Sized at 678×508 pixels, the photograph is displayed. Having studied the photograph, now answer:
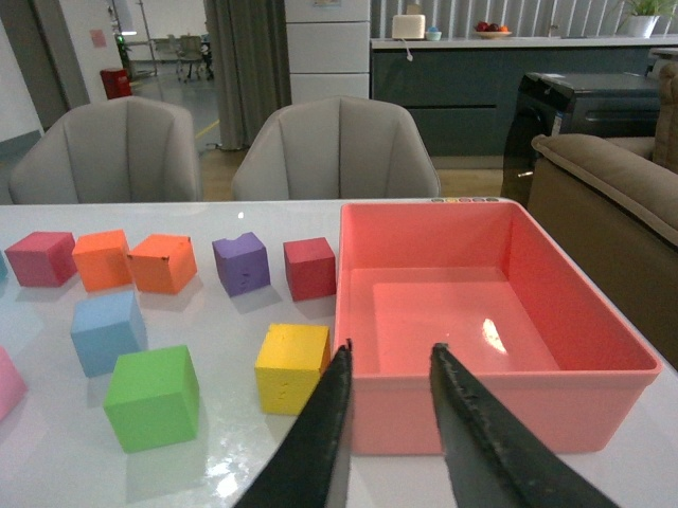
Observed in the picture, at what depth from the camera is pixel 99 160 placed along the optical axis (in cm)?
106.8

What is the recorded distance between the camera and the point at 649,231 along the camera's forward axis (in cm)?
105.4

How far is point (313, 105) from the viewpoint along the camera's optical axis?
1055 mm

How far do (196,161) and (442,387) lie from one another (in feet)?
3.335

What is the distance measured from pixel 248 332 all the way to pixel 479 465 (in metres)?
0.470

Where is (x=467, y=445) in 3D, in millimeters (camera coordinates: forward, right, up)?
(75, 23, -33)

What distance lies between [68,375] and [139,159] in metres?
0.733

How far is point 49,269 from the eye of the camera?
59.3 centimetres

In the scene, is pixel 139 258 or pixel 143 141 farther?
pixel 143 141

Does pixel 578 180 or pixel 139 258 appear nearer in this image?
pixel 139 258

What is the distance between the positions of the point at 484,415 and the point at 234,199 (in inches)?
36.64

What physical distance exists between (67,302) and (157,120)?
0.610m

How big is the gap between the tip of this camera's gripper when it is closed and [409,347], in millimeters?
397

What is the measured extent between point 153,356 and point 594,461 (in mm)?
404

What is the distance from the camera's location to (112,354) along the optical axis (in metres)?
0.447

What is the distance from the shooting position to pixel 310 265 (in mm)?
544

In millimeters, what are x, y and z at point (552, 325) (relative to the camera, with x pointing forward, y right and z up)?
(466, 236, -74)

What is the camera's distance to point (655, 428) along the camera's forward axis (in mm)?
389

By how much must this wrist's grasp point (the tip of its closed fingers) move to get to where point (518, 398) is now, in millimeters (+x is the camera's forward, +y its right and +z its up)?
(220, 128, -84)

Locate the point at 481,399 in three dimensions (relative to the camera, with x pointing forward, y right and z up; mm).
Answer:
(78, 26, -26)

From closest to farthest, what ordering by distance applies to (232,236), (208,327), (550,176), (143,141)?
1. (208,327)
2. (232,236)
3. (143,141)
4. (550,176)

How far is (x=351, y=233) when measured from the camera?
1.947 feet

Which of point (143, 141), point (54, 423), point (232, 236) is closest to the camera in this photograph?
point (54, 423)

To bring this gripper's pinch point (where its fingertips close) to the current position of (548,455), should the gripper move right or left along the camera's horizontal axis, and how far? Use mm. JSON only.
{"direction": "right", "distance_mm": 25}

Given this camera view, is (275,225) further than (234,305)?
Yes

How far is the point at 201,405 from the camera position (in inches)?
16.59

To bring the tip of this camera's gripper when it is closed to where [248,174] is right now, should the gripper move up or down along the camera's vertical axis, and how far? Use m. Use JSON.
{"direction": "up", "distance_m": 0.217}
